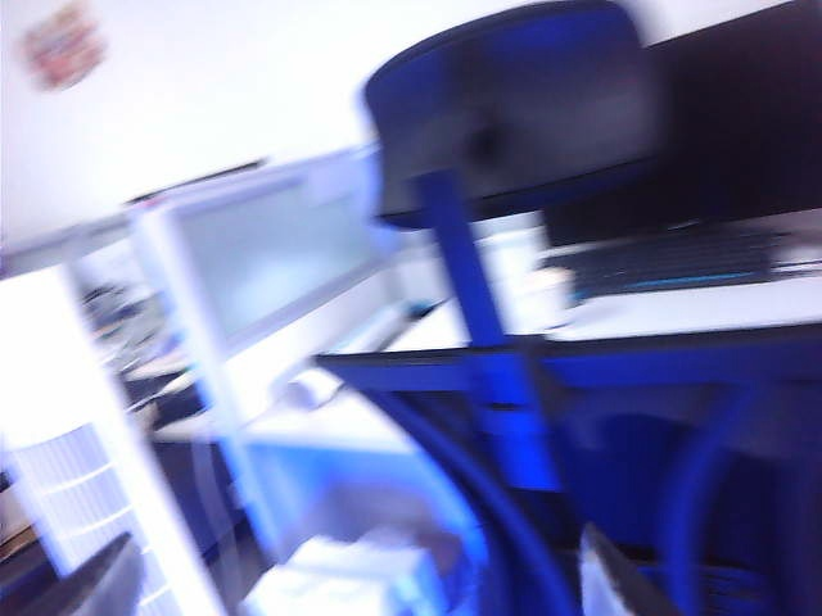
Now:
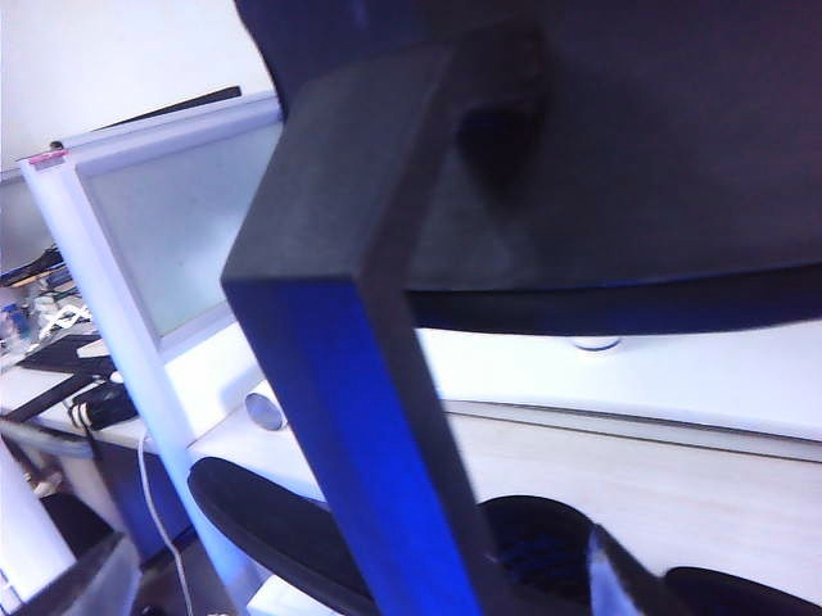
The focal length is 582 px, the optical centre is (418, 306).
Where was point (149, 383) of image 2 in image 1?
[218, 374]
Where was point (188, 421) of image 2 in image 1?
[241, 410]
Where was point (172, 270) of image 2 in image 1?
[234, 289]
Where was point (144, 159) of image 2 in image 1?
[216, 206]
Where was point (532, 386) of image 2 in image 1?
hidden
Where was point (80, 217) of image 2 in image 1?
[176, 245]
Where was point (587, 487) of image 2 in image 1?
hidden
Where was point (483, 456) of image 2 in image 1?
hidden
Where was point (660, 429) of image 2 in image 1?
hidden
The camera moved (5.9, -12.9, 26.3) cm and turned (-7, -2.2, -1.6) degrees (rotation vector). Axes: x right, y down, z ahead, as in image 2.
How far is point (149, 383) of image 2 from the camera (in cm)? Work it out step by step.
Match in image 1: (218, 374)
Lens distortion: small
Without the rotation = (218, 374) rotated by (7, 2.2, 1.6) degrees = (243, 297)
Disparity in x = 243 - 149 = 94 px
Pixels from centre = 243 - 418 = -175 px
Depth = (focal length × move right - pixels from centre × move ahead) / disparity = (582 × 5.9 - (-175) × 26.3) / 94 = (3433.8 - (-4602.5)) / 94 = 8036.3 / 94 = 85.5 cm
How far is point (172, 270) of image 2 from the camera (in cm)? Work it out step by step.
Match in image 1: (234, 289)
Lens distortion: small
Without the rotation = (234, 289) rotated by (7, 2.2, 1.6) degrees = (258, 213)
Disparity in x = 258 - 172 = 86 px
Pixels from centre = 258 - 418 = -160 px
Depth = (focal length × move right - pixels from centre × move ahead) / disparity = (582 × 5.9 - (-160) × 26.3) / 86 = (3433.8 - (-4208)) / 86 = 7641.8 / 86 = 88.9 cm
